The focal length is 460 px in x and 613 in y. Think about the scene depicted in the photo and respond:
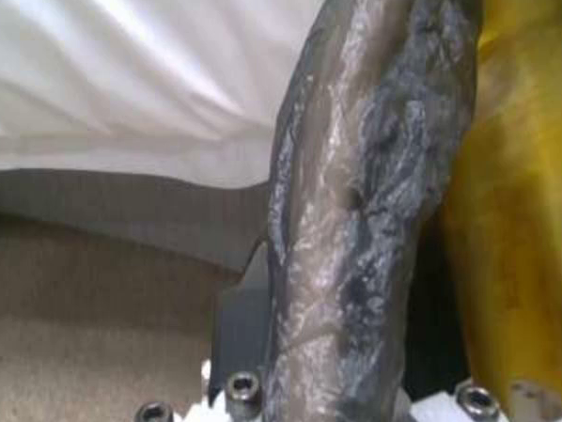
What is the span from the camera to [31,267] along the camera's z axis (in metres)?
0.665

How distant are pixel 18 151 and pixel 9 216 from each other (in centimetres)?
35.6

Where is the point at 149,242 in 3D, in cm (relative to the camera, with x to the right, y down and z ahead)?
(-20.1, 3.7, 68.5)

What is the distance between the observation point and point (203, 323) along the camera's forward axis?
2.040ft

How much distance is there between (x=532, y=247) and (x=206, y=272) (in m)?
0.552

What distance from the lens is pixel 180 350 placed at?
595 mm

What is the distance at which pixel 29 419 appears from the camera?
0.542 meters

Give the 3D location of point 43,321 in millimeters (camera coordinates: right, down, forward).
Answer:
(-336, 117, 615)

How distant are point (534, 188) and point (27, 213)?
742 mm

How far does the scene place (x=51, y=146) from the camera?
0.418 metres

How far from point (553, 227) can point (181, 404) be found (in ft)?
1.600

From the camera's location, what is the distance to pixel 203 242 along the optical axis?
0.647 meters

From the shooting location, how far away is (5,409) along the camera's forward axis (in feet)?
1.795

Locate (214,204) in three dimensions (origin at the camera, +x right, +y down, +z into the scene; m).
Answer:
(-0.088, -0.006, 0.599)

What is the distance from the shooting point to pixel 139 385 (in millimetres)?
567

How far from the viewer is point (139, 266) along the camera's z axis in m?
0.671
